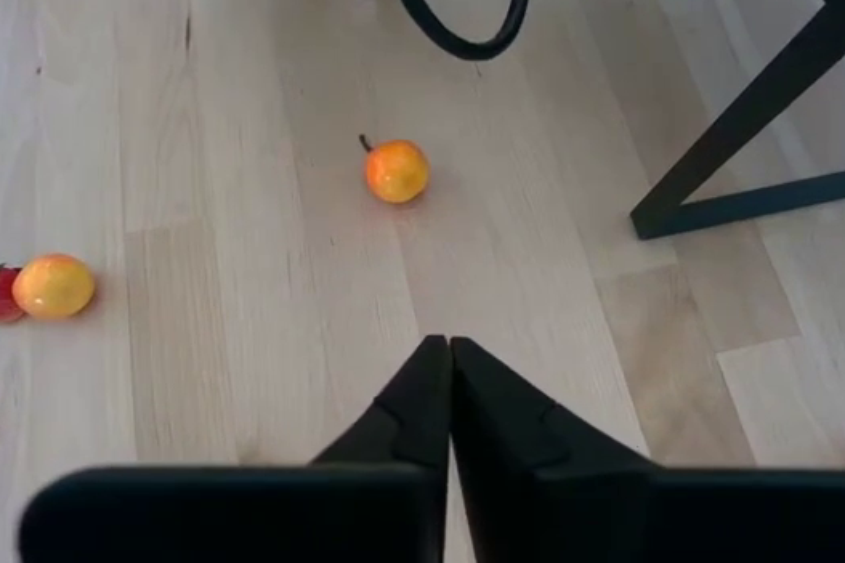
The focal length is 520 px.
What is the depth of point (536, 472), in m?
0.057
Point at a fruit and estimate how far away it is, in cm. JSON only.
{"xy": [55, 283], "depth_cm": 23.9}
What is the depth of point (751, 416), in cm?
24.7
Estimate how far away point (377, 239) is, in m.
0.272
